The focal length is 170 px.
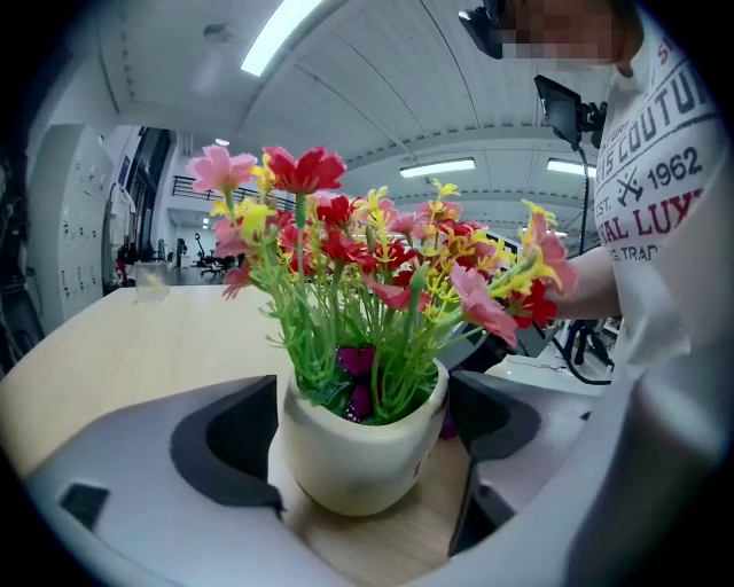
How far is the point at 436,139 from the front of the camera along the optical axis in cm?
197.0

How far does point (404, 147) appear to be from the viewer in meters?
2.19

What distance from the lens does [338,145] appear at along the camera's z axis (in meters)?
2.46

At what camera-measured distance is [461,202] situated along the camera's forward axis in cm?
376.1

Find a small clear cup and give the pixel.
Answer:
[149,279]

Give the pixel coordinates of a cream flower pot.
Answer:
(358, 446)
